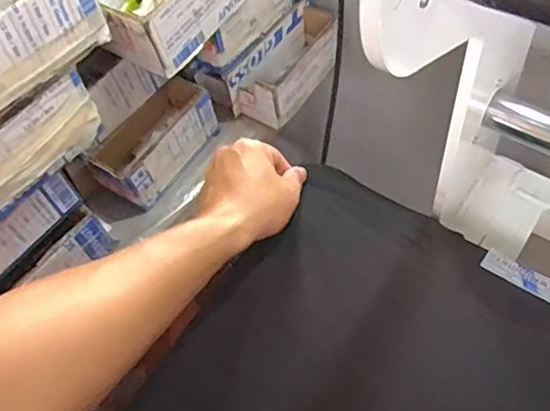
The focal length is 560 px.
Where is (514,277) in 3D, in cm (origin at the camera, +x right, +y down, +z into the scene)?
(20.8, 6.3, 47.5)

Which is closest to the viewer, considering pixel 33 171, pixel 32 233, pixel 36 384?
pixel 36 384

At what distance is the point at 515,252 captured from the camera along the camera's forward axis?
0.612 metres

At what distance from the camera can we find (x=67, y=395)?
323 mm

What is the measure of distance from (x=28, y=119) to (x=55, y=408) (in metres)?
0.267

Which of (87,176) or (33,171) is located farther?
(87,176)

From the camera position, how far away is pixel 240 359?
0.456 metres

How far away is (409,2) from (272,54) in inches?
23.10

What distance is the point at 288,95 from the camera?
72.8 centimetres

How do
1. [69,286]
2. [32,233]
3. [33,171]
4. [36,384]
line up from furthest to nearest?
[32,233] → [33,171] → [69,286] → [36,384]

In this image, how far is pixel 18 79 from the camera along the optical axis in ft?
1.518

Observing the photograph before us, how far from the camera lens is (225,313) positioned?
470 mm

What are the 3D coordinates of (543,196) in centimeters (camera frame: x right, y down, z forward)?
(32.0, -1.1, 65.0)

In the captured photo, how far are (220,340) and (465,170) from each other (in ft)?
1.229

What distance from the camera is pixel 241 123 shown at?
30.90 inches

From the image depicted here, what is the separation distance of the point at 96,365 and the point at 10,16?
273 mm

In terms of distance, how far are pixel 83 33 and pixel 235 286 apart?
0.257 meters

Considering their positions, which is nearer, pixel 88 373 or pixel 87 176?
pixel 88 373

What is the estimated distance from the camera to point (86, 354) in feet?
1.092

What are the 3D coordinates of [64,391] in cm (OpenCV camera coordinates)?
(-11.8, 10.5, 32.2)

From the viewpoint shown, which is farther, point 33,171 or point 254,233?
point 33,171

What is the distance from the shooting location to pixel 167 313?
15.17 inches

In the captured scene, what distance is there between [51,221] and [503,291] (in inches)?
17.97
